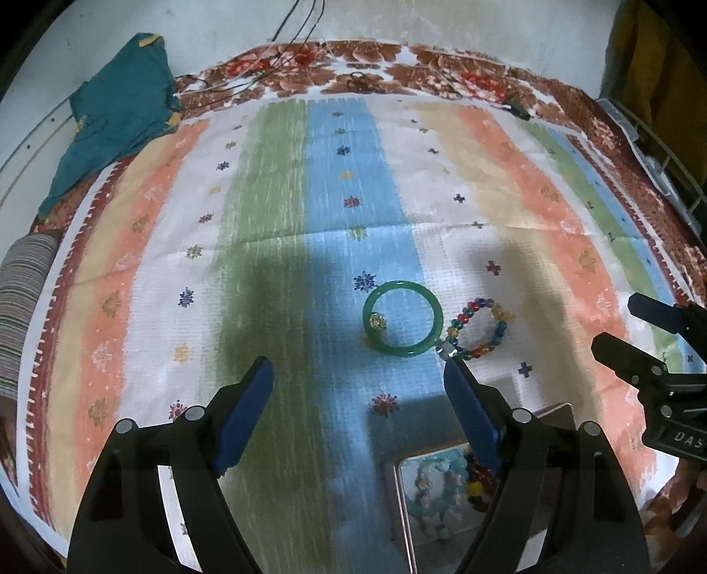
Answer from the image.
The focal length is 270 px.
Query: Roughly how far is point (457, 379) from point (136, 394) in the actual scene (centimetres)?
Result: about 28.5 cm
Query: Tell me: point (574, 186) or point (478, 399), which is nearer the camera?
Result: point (478, 399)
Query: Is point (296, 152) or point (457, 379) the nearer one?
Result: point (457, 379)
